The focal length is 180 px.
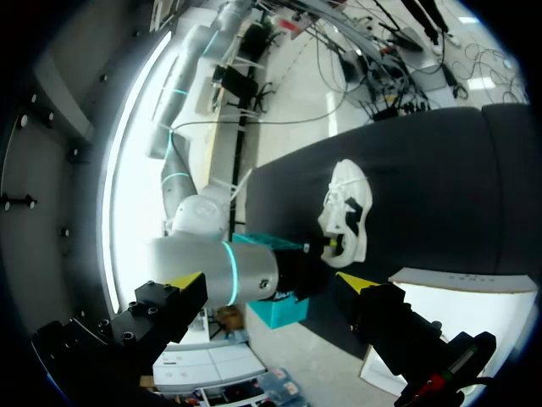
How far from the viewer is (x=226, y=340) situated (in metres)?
2.660

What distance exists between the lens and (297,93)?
1.988 metres

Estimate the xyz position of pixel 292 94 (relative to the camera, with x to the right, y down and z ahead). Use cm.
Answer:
(29.4, -155.9, 209.4)

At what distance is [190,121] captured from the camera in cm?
291.2

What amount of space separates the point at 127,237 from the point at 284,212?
310.6cm

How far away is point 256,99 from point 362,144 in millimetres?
2788

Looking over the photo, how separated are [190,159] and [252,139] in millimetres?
1203

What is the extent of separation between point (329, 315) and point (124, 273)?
3.523 metres

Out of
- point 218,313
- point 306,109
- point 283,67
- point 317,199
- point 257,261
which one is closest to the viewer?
point 257,261

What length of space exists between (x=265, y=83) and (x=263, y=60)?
3.467 feet

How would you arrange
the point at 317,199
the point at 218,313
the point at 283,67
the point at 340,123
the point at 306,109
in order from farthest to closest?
the point at 218,313 > the point at 283,67 > the point at 306,109 > the point at 340,123 > the point at 317,199

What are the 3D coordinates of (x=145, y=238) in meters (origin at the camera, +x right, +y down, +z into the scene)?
(-2.210, 0.536, 2.544)

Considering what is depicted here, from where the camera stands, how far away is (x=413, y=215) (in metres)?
0.316

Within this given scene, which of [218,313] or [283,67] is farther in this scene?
[218,313]

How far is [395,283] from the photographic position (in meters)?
0.257

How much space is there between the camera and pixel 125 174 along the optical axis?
2350mm

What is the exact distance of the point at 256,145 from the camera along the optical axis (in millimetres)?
2932

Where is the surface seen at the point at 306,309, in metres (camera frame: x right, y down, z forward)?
(0.129, 0.373, 0.579)

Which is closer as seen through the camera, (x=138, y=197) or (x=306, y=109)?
(x=306, y=109)

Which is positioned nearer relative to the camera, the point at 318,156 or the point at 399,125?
the point at 399,125

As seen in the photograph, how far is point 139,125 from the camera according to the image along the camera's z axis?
239.5 centimetres

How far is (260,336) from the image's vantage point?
2.383 meters

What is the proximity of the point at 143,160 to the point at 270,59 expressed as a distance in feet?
10.464
